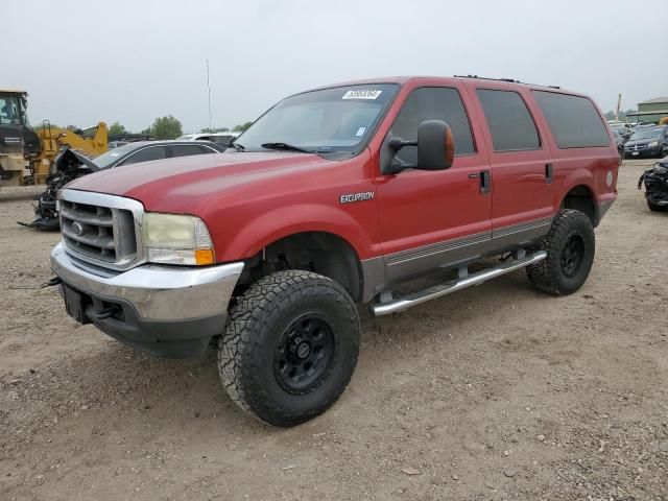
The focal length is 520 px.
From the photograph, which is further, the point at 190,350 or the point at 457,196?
the point at 457,196

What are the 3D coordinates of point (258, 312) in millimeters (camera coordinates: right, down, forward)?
(-387, 317, 2672)

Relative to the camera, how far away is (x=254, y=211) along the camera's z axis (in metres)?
2.67

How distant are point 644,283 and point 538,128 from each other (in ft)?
6.89

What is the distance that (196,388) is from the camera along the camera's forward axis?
341 centimetres

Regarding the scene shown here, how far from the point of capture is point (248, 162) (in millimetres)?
3018

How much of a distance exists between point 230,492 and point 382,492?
0.71 meters

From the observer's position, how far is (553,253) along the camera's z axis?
473cm

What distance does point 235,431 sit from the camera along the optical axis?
294 centimetres

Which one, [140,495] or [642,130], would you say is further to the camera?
[642,130]

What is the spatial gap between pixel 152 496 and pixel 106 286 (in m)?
1.02

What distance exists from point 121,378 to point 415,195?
2.33 m

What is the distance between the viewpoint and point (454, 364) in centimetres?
367

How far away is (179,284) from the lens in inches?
96.3

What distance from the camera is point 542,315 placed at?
454 cm

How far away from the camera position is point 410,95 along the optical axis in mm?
3559

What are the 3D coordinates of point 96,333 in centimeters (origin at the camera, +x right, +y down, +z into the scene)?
(-195, 68, 429)

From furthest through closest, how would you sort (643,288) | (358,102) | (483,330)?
(643,288)
(483,330)
(358,102)

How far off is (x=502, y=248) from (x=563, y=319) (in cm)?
82

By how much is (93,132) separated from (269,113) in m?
15.2

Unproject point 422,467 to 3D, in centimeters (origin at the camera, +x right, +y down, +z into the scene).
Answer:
(43, 107, 258)

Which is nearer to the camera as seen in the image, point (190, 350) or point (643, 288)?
point (190, 350)

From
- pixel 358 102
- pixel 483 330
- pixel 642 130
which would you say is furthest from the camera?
pixel 642 130
